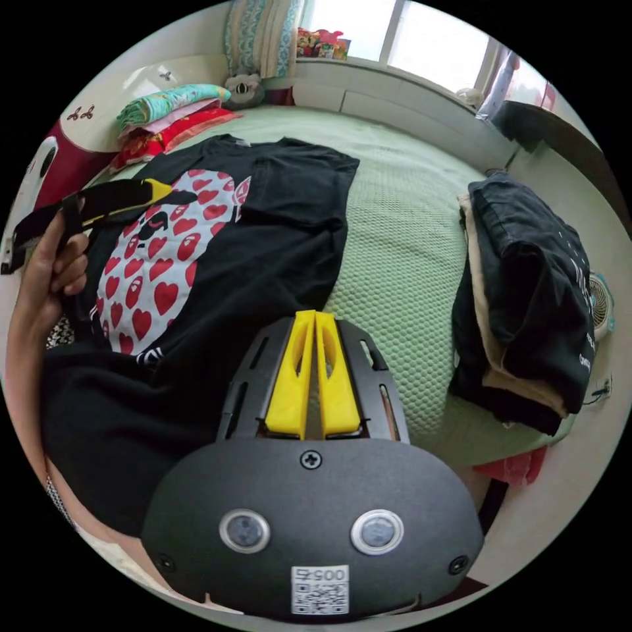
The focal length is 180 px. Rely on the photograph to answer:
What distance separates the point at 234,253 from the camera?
0.625 ft

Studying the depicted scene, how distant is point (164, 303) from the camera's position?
16.5cm

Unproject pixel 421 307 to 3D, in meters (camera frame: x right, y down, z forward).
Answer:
(0.115, -0.014, 0.188)

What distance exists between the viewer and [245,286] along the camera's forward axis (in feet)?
0.57

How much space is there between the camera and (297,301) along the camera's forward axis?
17.4 cm

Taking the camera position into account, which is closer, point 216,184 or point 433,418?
point 433,418

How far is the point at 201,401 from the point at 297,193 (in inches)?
11.71

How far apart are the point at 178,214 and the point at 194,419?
0.29 m

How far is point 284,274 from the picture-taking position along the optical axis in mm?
183

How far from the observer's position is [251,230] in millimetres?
208

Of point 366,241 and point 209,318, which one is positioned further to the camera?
point 366,241

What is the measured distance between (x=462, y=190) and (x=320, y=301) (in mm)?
612

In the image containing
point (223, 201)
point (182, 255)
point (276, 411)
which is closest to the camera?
point (276, 411)

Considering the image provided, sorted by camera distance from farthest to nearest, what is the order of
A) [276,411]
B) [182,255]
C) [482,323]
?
[182,255]
[482,323]
[276,411]

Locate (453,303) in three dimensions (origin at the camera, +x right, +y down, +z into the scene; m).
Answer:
(0.169, -0.021, 0.195)

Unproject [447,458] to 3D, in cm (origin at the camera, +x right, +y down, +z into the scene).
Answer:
(16.1, 17.2, 15.5)

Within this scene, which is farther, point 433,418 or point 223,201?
point 223,201

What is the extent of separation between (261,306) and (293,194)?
0.624 feet

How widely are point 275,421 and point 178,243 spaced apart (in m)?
0.25

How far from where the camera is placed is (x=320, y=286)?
18.3 centimetres

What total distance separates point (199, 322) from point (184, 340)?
24mm

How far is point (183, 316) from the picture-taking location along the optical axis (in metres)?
0.16

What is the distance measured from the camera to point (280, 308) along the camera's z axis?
0.551 ft
